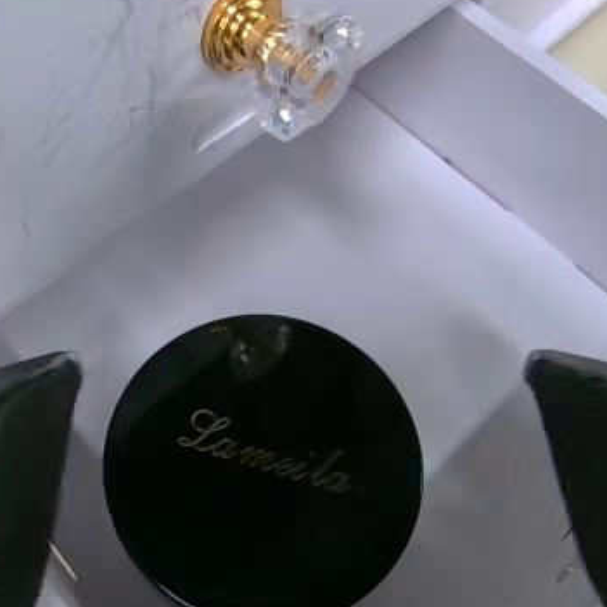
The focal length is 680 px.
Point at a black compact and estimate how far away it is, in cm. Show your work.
Location: (263, 474)
Opposite edges: (104, 472), (421, 472)
Apparent size = 421 - 104 = 317 px
Actual size: about 5.0 cm
Depth = focal length * actual size / apparent size = 680 * 5.0 / 317 = 10.7 cm
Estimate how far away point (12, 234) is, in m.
0.09
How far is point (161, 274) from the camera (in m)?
0.16
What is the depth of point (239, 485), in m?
0.10
